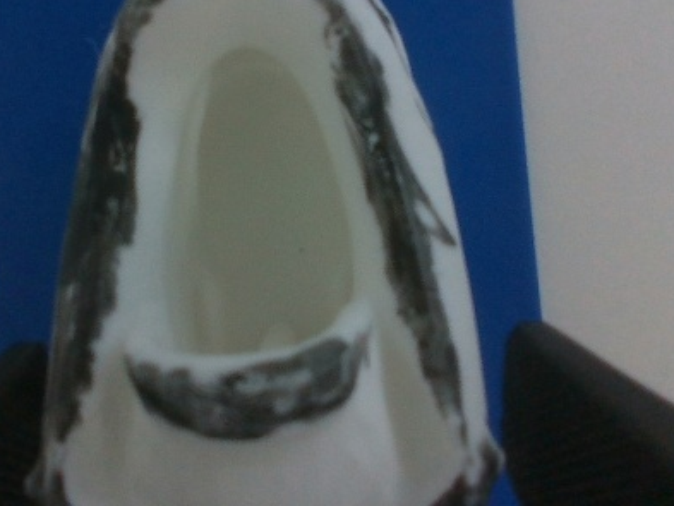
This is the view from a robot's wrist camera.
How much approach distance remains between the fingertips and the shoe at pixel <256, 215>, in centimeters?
Approximately 0.7 cm.
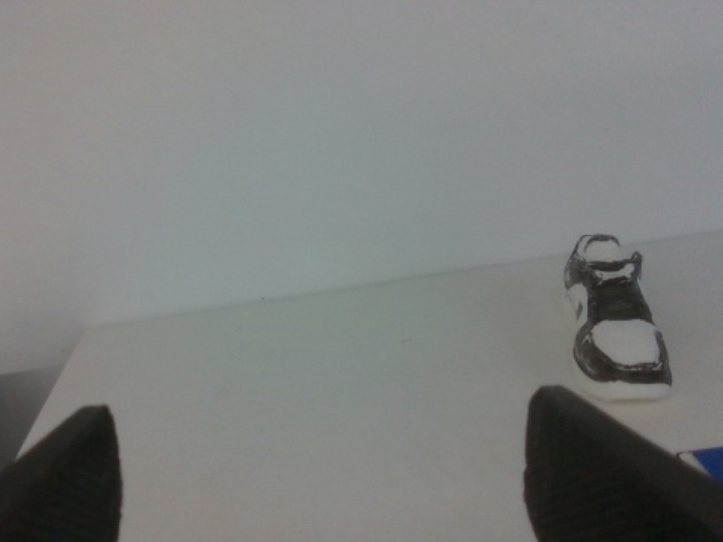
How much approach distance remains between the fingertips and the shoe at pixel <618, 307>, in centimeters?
Approximately 30.9 cm.
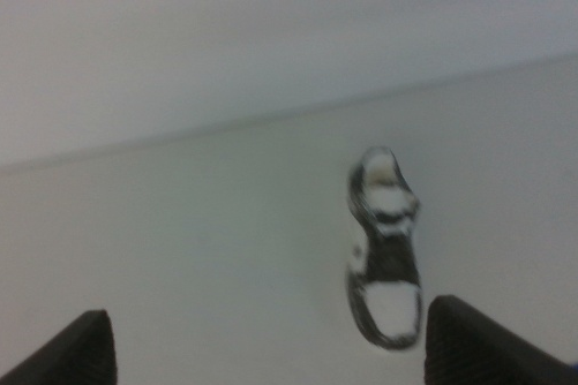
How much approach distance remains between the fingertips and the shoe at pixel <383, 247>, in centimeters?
Approximately 24.0 cm.
